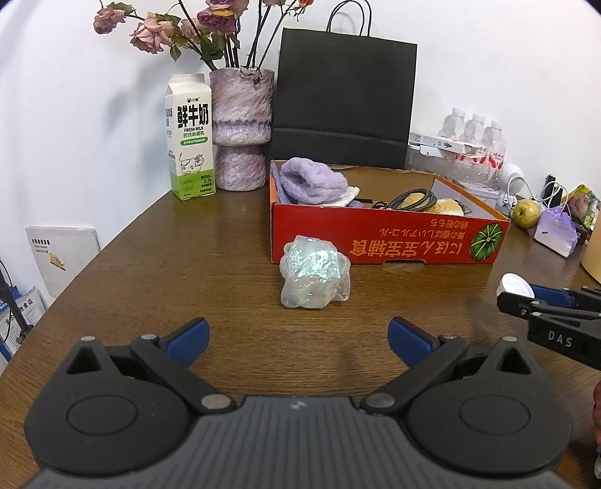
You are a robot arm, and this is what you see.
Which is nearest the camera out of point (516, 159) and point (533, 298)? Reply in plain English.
Looking at point (516, 159) and point (533, 298), the camera sits closer to point (533, 298).
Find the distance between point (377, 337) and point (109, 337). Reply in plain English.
Point (377, 337) and point (109, 337) are 23.1 cm apart.
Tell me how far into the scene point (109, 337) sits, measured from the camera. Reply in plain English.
From the viewpoint of this photo, point (109, 337) is 19.3 cm away.
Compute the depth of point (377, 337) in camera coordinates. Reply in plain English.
Point (377, 337) appears at a camera distance of 22.1 cm.
